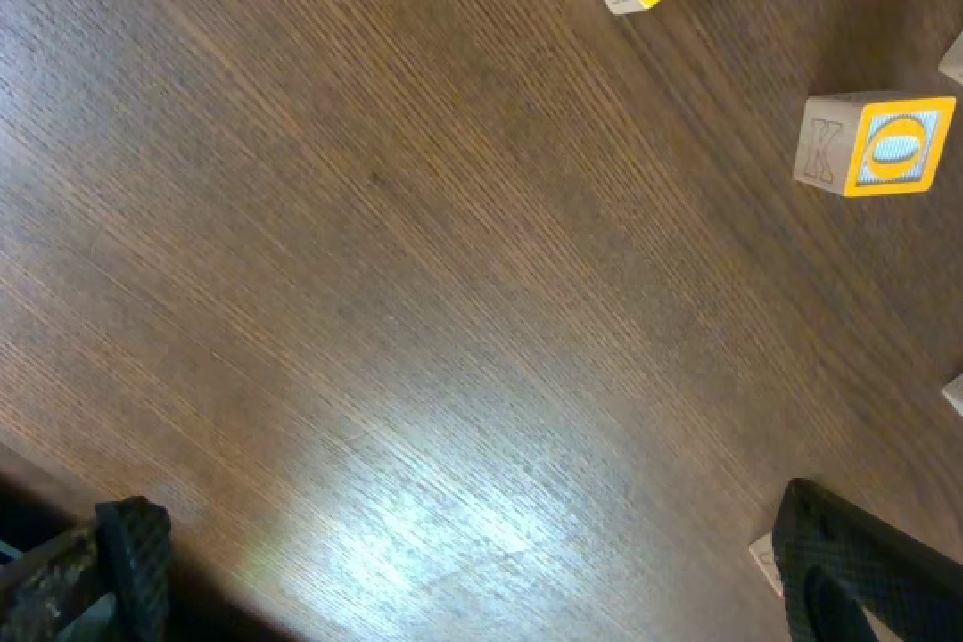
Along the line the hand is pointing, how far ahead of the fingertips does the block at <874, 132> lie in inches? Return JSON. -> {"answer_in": 5}
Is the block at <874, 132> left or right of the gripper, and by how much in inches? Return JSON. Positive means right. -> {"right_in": 5}
